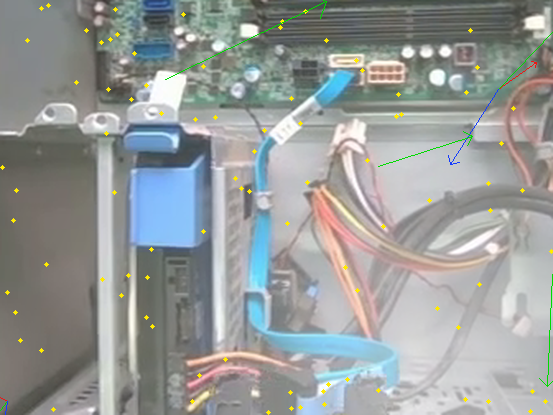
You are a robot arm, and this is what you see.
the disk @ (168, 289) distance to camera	22.8 cm
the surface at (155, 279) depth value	22.8 cm
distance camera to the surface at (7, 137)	23.1 cm
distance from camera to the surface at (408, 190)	36.4 cm
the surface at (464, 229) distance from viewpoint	34.9 cm
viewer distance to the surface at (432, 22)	34.0 cm
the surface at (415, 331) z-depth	37.3 cm
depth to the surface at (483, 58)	34.2 cm
